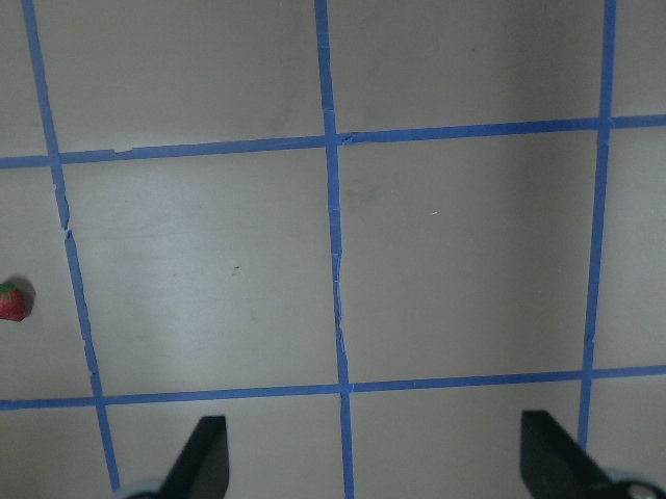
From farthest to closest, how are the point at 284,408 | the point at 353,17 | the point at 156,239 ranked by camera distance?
the point at 284,408
the point at 156,239
the point at 353,17

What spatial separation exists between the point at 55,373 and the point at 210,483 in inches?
16.77

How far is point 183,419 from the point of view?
19.11 inches

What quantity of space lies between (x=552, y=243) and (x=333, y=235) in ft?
0.658

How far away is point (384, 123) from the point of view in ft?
1.375

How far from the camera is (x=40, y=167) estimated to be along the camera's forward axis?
1.400 feet

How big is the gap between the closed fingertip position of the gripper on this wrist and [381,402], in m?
0.337

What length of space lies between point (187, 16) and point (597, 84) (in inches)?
13.76

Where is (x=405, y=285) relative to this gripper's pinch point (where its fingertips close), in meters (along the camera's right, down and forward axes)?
(0.054, -0.026, 0.293)

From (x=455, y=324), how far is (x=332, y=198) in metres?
0.169

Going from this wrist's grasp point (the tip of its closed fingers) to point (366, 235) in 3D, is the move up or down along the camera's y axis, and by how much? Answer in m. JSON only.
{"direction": "up", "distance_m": 0.072}

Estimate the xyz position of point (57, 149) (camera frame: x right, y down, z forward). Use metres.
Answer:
(-0.243, -0.090, 0.423)

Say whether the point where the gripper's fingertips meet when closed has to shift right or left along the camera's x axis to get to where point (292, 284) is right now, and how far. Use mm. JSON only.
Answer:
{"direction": "left", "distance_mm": 51}

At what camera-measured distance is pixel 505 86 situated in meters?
0.412

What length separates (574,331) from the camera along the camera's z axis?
0.463 metres

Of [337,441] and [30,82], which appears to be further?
[337,441]

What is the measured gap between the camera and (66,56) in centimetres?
40.5

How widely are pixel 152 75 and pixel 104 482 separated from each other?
1.356 ft

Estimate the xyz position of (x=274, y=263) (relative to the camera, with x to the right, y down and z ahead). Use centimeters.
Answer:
(-5.6, 1.2, 44.9)

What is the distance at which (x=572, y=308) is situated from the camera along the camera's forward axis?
0.458 metres

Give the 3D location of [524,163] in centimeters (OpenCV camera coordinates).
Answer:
(16.8, -7.7, 42.7)

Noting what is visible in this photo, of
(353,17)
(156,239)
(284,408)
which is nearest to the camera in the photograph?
(353,17)

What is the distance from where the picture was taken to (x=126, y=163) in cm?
42.7

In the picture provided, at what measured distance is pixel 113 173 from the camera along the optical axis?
1.404 ft

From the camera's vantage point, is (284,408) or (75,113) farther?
(284,408)

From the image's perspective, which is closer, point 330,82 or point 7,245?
point 330,82

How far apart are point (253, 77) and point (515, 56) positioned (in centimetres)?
22.2
